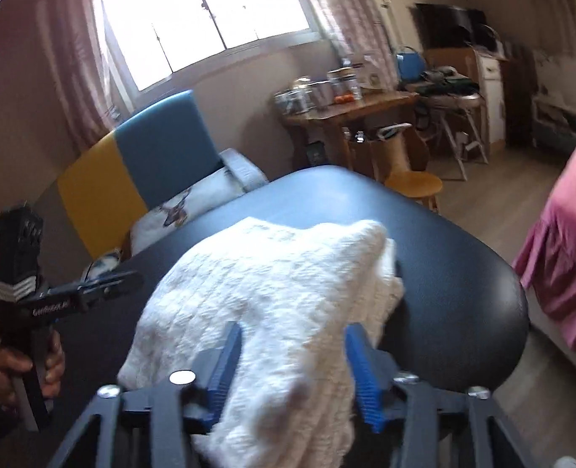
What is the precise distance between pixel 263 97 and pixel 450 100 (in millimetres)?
1004

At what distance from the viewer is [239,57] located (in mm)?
1157

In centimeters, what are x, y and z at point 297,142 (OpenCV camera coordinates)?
(5.3, -50.5, 136.9)

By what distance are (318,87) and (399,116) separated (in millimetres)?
407

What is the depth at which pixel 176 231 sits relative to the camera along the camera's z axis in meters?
0.56

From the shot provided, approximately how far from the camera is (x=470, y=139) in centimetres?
125.3

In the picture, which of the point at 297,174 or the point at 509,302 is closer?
the point at 509,302

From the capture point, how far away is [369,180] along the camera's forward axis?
44.2 centimetres

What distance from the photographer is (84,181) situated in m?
0.88

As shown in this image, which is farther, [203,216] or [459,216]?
[459,216]

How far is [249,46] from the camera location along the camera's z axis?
3.771 ft

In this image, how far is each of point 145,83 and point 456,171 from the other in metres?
1.83

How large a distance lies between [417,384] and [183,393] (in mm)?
75

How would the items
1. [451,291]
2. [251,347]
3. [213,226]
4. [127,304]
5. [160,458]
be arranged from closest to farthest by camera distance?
1. [160,458]
2. [251,347]
3. [451,291]
4. [127,304]
5. [213,226]

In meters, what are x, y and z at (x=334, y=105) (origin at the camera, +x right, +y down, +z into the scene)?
(0.211, -0.599, 1.074)

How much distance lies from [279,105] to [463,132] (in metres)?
1.01

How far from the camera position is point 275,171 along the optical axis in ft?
4.65

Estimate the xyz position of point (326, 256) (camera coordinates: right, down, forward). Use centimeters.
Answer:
(2.6, 1.5, 17.5)

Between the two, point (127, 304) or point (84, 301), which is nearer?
point (84, 301)

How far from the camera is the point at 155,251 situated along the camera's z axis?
1.699 feet

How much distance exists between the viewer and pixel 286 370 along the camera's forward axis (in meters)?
0.12

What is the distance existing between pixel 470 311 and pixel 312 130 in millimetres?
1330

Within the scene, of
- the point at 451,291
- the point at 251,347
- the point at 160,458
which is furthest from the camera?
the point at 451,291
